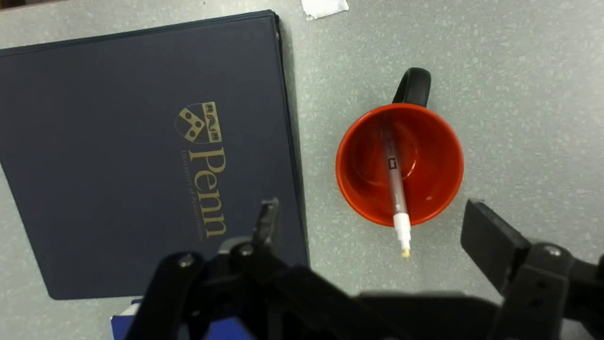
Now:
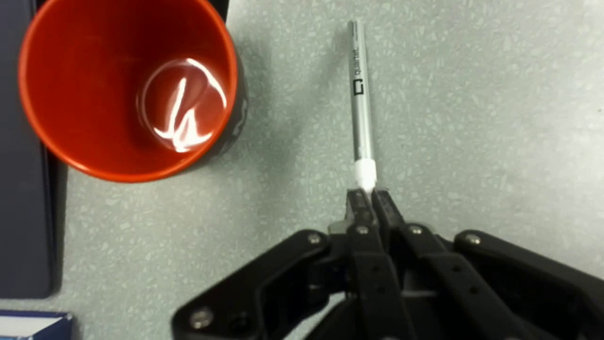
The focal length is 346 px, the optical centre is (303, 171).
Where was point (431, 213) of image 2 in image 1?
[563, 205]
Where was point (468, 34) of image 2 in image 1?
[589, 70]
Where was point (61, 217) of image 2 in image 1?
[305, 234]
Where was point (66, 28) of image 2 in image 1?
[348, 140]
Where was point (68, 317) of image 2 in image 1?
hidden
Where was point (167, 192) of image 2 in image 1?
hidden
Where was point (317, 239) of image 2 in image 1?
on the gripper
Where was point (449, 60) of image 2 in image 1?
[574, 92]
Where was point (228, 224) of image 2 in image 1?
[415, 227]
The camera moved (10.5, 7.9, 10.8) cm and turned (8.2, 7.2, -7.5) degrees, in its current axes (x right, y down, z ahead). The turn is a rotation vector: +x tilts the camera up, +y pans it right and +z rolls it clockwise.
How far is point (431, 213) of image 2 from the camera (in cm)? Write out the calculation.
Same point in image 1: (563, 205)
Lens distortion: small
Without the rotation = (563, 205) rotated by (-8.2, -7.2, 7.5) degrees = (498, 281)
Parallax in y = 281 − 213 = 68 px
Pixels from centre = 281 − 171 = 110 px
Depth = (focal length × move down − pixels from centre × move ahead) / parallax = (346 × 7.9 − 110 × 10.8) / 68 = (2733.4 − 1188) / 68 = 1545.4 / 68 = 22.7 cm
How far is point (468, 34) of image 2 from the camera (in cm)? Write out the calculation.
Same point in image 1: (589, 70)
Lens distortion: small
Without the rotation = (589, 70) rotated by (-8.2, -7.2, 7.5) degrees = (524, 159)
Parallax in y = 159 − 34 = 125 px
Pixels from centre = 159 − 171 = -12 px
Depth = (focal length × move down − pixels from centre × move ahead) / parallax = (346 × 7.9 − (-12) × 10.8) / 125 = (2733.4 − (-129.6)) / 125 = 2863 / 125 = 22.9 cm
